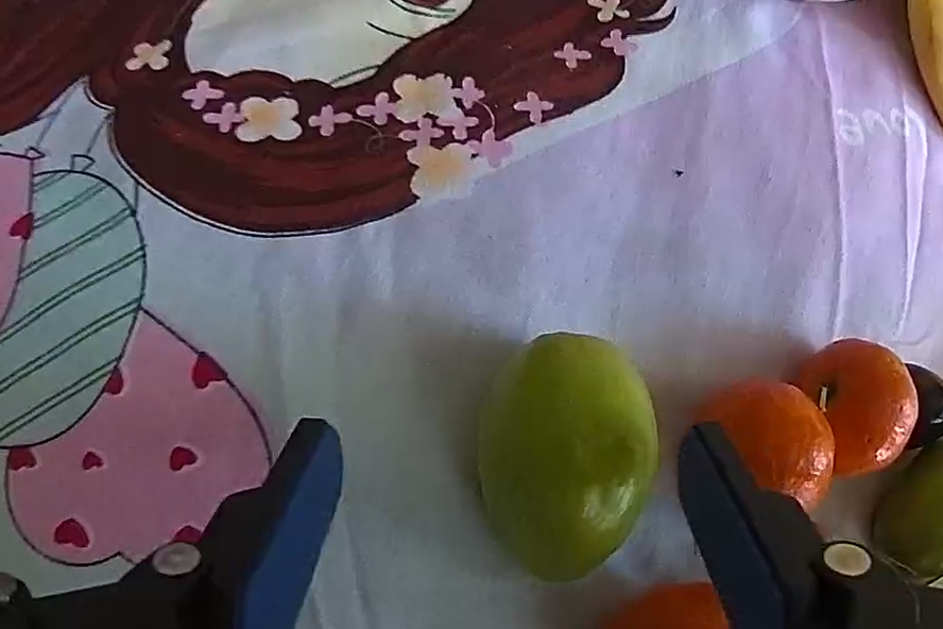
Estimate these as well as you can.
Width across the small green fruit located at 569,447, please. I need it in cm. Leave out the unit.

3.7

Compare the cartoon-print sheet located at 244,40 with the small green fruit located at 569,447: which one is closer to the camera?

small green fruit

